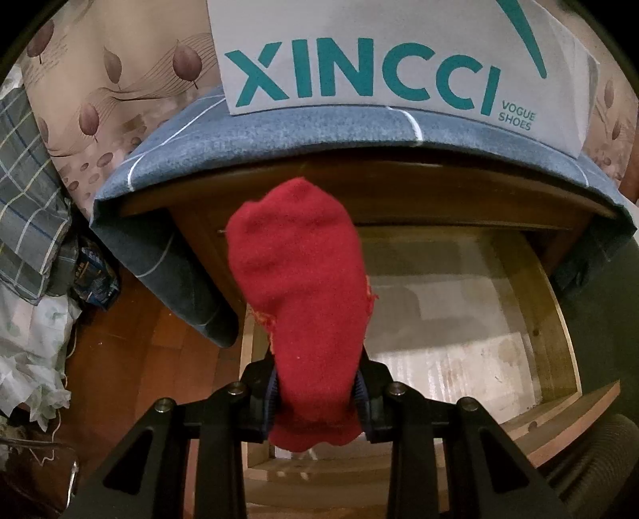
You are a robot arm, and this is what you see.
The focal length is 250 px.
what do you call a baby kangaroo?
A baby kangaroo is called a joey.

What's the distance from my viewpoint to pixel (425, 164) (centimeters)? Reply in plain English.
Close to 9.6 centimeters.

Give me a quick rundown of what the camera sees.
A black gripper is holding a red fabric item, possibly a sock, in front of an open, empty-looking wooden drawer. The drawer belongs to a small wooden table covered with a blue cloth, with a white XINCCI package on top. Patterned fabric hangs behind it, and some cloth and white plastic sit off to the left.

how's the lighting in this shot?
Dim and uneven, darker at the edges

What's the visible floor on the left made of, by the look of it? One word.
Wood

